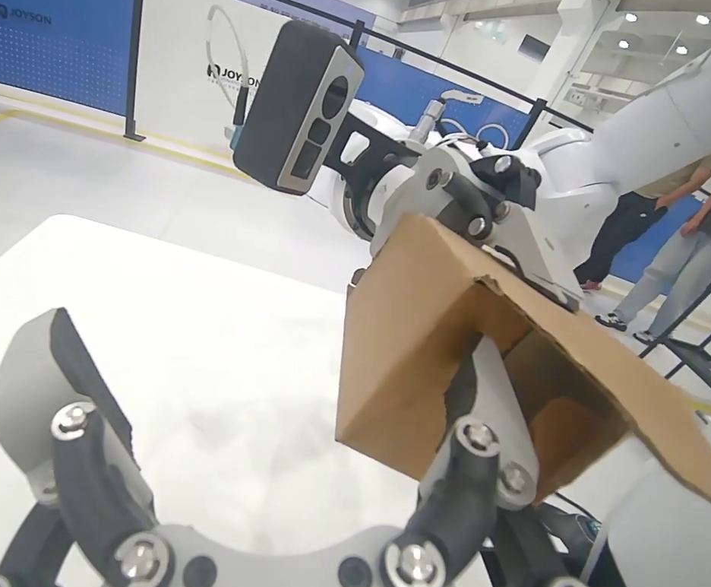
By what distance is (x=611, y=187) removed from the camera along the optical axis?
0.47 metres

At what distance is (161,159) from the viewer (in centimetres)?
252.1

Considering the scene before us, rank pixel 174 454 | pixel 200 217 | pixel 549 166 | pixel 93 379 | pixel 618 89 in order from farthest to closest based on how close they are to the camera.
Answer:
pixel 618 89 > pixel 200 217 > pixel 549 166 > pixel 174 454 > pixel 93 379

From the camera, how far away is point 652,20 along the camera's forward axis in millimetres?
4372

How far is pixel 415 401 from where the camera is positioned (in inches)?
5.09

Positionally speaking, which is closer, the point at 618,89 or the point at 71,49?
the point at 71,49

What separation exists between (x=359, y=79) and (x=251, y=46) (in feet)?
9.49

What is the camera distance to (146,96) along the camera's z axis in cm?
252.7

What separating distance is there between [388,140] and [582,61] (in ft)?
17.83

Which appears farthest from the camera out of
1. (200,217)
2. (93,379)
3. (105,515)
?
(200,217)

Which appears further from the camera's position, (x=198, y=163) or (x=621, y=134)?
(x=198, y=163)

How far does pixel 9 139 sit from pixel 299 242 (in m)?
1.94

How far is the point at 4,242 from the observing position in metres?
1.19

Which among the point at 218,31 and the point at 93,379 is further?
the point at 218,31

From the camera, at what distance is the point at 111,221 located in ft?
5.31

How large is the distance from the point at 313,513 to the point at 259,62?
2944 mm

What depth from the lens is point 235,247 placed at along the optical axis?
6.251 feet

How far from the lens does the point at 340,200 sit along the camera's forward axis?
273mm

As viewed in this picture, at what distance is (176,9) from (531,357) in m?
3.12

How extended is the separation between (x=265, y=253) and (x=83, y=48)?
6.766 ft

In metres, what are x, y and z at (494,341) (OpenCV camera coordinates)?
(0.043, 0.015, 0.123)

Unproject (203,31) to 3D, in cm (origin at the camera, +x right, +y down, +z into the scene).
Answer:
(-101.1, -179.0, 237.6)

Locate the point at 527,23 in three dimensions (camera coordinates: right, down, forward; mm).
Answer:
(2143, -3364, 5008)
